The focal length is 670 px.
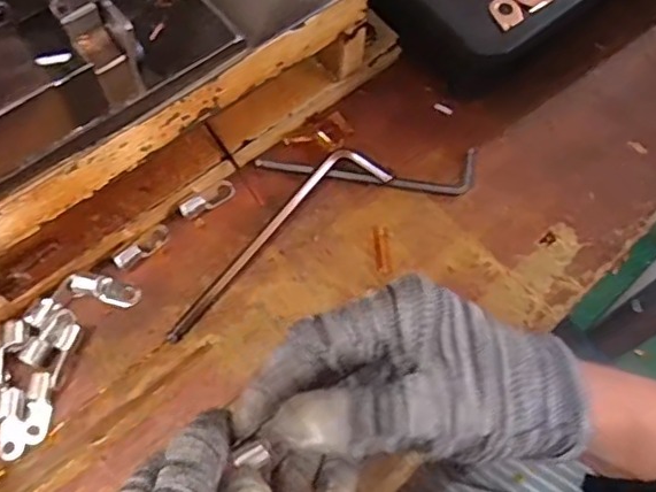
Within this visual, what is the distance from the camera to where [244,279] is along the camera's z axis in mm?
345

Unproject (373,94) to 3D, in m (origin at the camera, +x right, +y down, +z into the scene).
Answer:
(0.027, -0.090, 0.398)

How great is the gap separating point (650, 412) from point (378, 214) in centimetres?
16.5

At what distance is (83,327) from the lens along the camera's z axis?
33.3 cm

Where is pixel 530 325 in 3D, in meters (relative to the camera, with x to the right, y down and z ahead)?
(0.103, 0.041, 0.342)

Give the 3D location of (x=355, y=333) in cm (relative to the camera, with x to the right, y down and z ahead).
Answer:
(1.0, 3.2, 24.3)

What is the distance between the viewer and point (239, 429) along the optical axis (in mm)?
242

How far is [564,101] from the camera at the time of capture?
0.398 meters

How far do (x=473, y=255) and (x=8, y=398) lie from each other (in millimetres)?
241

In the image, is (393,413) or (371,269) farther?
(371,269)

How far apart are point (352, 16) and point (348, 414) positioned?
0.665 ft

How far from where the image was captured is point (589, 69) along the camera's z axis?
1.355ft

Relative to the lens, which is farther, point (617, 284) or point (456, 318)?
point (617, 284)

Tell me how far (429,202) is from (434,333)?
0.140 meters

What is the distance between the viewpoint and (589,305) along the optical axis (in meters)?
1.177

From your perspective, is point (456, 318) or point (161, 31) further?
point (161, 31)

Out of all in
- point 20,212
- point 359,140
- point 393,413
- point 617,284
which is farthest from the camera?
point 617,284

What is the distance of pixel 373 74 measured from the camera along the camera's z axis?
39.6 cm

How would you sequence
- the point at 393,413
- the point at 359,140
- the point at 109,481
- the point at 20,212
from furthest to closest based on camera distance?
the point at 359,140 → the point at 109,481 → the point at 20,212 → the point at 393,413

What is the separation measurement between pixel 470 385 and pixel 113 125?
176 millimetres

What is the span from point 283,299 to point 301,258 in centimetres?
2.5

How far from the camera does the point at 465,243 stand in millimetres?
360

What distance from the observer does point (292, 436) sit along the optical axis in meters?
0.225
